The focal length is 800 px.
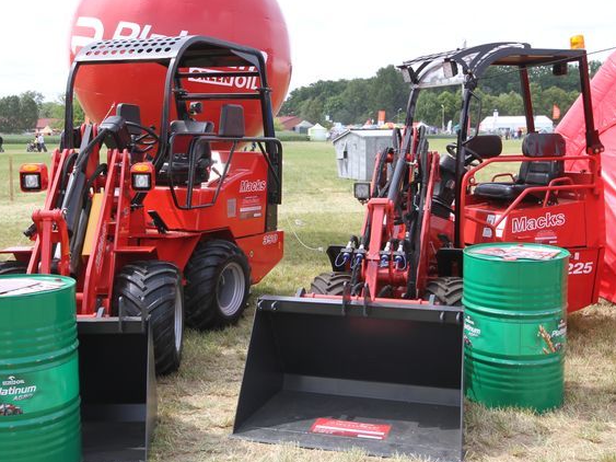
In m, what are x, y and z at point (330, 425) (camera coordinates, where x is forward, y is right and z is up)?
(4.48, 0.13, -1.09)

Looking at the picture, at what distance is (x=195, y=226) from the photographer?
6.54 metres

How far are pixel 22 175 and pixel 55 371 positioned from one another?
2422 millimetres

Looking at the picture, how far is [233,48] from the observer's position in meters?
6.79

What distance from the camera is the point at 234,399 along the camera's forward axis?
511cm

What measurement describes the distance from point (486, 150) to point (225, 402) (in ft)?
10.5

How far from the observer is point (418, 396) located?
4791 millimetres

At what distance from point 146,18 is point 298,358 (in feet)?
18.2

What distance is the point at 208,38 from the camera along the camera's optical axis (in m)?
6.54

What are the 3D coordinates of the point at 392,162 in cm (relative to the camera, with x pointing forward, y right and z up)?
(619, 65, 53)

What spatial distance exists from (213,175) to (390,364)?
3.40 m

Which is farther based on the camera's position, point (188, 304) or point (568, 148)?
point (568, 148)

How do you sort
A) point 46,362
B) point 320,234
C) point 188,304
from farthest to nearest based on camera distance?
point 320,234, point 188,304, point 46,362

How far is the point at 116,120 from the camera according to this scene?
18.7 ft

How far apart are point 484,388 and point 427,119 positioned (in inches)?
118

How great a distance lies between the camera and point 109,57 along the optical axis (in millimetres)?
6226

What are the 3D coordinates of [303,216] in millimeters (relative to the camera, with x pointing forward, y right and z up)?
(14851, -83, 274)

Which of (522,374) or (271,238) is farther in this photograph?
(271,238)

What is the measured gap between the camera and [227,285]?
22.9ft

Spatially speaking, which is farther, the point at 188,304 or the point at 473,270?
the point at 188,304

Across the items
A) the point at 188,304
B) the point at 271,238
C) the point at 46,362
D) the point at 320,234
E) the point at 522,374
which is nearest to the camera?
the point at 46,362

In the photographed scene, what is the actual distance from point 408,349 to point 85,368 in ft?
6.08

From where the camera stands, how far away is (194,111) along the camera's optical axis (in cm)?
745
